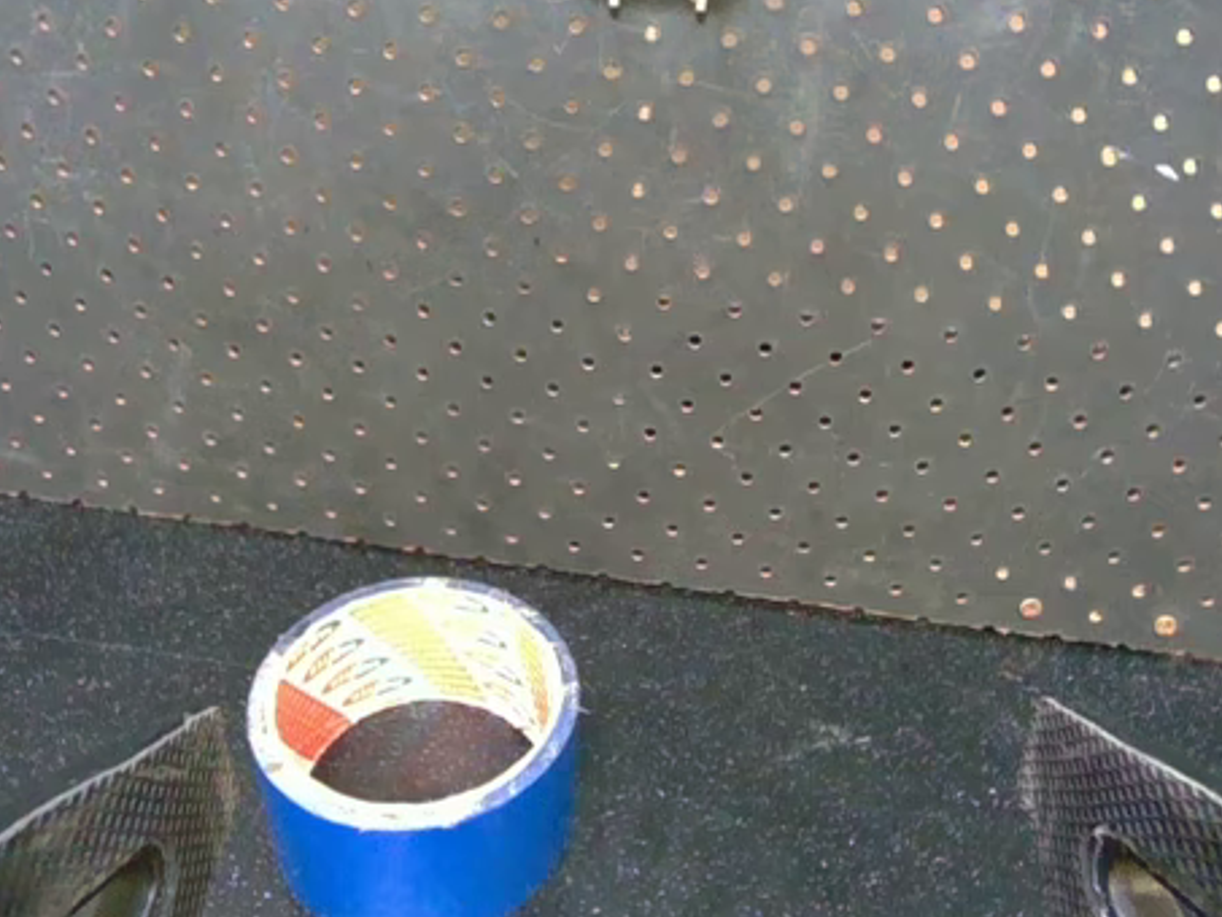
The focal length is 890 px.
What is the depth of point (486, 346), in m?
0.34
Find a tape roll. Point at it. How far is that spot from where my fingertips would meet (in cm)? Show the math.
Where the fingertips would meet: at (631, 717), depth: about 9.9 cm
Tape roll: at (422, 643), depth: about 29.3 cm
Forward = object depth - fingertip depth = 29.3 - 9.9 = 19.4 cm
Right of the fingertips: about -6.9 cm
Down from the fingertips: about 3.5 cm
Straight-line distance = sqrt(forward^2 + right^2 + down^2) = sqrt(19.4^2 + (-6.9)^2 + 3.5^2) = 20.9 cm
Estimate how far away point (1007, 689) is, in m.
0.33
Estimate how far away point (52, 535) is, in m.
0.37
